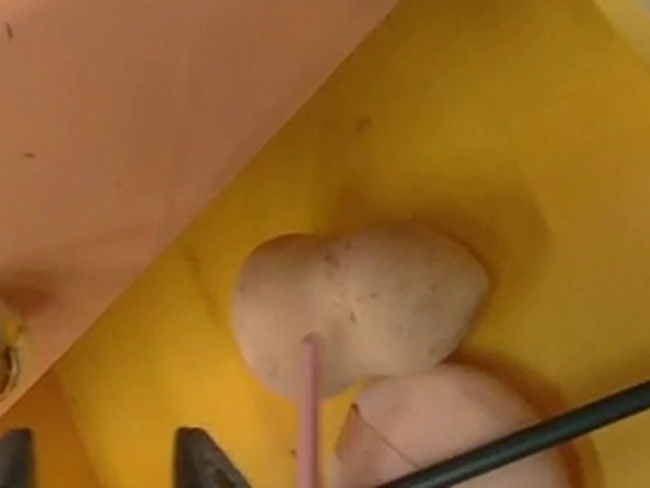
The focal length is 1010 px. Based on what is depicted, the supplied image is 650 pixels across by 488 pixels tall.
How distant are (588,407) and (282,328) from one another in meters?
0.063

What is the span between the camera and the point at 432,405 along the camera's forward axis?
0.224 meters

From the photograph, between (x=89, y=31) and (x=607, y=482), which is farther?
(x=607, y=482)

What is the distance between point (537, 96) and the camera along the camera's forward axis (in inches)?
8.83

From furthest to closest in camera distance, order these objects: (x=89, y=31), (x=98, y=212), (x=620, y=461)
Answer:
1. (x=620, y=461)
2. (x=98, y=212)
3. (x=89, y=31)

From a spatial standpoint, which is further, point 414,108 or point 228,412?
point 228,412

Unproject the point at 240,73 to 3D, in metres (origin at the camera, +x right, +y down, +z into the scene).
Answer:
(-0.013, -0.026, 0.153)

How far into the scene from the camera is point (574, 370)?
217 millimetres

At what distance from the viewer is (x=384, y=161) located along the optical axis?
246 mm

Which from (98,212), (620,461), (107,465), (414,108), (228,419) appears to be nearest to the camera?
(98,212)

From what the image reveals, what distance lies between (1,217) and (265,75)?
47mm

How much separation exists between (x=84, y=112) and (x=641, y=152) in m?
0.117

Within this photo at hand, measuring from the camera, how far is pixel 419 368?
0.223 m

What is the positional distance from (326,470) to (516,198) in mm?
77

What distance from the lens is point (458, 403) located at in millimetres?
222

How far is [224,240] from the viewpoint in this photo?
277mm

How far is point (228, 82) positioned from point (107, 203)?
2.9 cm

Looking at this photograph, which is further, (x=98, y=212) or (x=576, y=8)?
(x=576, y=8)

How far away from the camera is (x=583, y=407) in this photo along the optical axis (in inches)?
8.24

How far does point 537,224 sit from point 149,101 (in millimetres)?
104

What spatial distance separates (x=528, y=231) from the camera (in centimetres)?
22.5

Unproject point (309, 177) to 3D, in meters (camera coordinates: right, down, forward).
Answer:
(-0.005, -0.016, 0.259)

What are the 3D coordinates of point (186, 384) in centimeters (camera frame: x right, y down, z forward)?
(-4.0, 4.0, 28.5)
